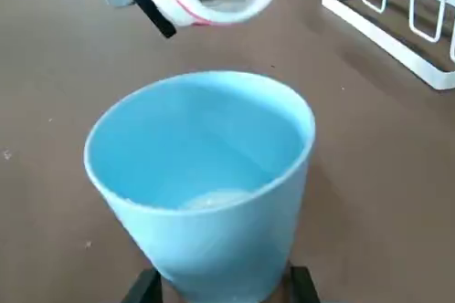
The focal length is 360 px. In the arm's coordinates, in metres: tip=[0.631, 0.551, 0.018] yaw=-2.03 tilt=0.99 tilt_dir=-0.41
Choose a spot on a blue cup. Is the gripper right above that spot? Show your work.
Blue cup: pixel (195, 161)
Where the gripper would land: (230, 291)
Offset right in the picture ~ -0.011 m
Offset up in the picture ~ 0.039 m
Picture right, in the arm's axes = (cos(yaw), sin(yaw)) = (cos(-2.03), sin(-2.03)) = (-0.443, -0.896)
Picture up, in the arm's axes = (-sin(yaw), cos(yaw)) = (0.896, -0.443)
Move = offset right * picture right + offset up * picture up = -0.011 * (-0.443, -0.896) + 0.039 * (0.896, -0.443) = (0.040, -0.007) m
Goal = tip + move = (0.631, 0.551) + (0.040, -0.007) = (0.671, 0.544) m
Length of the move = sqrt(0.040**2 + (-0.007)**2) = 0.041 m
Lined up (within 0.02 m)? 0.041 >= 0.02, so no
